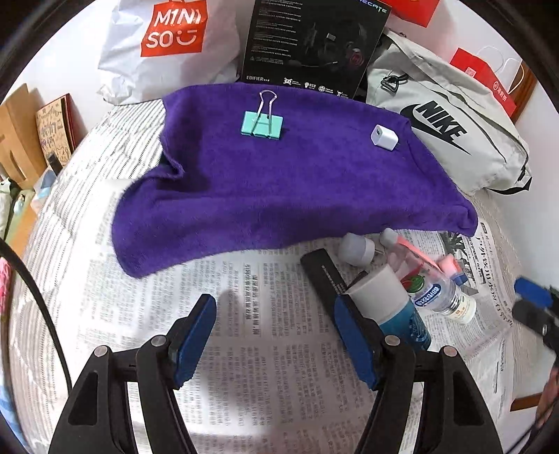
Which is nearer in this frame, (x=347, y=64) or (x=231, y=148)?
(x=231, y=148)

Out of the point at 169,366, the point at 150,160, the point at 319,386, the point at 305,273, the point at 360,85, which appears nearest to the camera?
the point at 169,366

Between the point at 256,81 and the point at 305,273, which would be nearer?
the point at 305,273

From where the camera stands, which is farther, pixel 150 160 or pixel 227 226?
pixel 150 160

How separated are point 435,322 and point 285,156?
21.4 cm

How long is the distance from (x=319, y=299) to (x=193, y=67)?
322 mm

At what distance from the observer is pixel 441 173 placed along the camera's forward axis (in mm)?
215

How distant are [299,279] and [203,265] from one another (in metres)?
0.067

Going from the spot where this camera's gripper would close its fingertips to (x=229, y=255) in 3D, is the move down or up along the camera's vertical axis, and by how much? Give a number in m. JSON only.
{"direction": "up", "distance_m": 0.026}

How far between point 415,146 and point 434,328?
0.252 meters

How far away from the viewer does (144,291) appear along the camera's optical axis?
121mm

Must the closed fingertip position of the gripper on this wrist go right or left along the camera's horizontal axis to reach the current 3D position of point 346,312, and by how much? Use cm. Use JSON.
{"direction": "right", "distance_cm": 3.4}

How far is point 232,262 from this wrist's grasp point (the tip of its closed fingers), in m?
0.038

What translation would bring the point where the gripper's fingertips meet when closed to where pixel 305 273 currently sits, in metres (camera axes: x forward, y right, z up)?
(0.019, 0.021, 0.013)

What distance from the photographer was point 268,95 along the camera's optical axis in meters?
0.228

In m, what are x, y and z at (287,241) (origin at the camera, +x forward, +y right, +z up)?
(0.152, 0.008, 0.001)

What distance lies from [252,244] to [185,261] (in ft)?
0.157

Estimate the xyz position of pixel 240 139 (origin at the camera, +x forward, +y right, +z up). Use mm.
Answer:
(202, -37, 107)

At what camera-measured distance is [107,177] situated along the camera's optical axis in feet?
0.523

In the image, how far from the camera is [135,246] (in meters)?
0.113

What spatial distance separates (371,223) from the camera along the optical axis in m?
0.159

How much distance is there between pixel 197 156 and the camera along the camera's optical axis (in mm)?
177

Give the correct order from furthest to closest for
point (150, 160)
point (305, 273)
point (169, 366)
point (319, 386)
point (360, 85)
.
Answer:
point (360, 85), point (150, 160), point (305, 273), point (319, 386), point (169, 366)

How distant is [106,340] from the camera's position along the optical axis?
96 mm

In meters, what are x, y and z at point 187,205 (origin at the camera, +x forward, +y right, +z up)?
(0.116, -0.051, 0.022)

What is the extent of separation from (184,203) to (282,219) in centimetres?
6.1

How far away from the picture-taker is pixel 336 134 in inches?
9.52
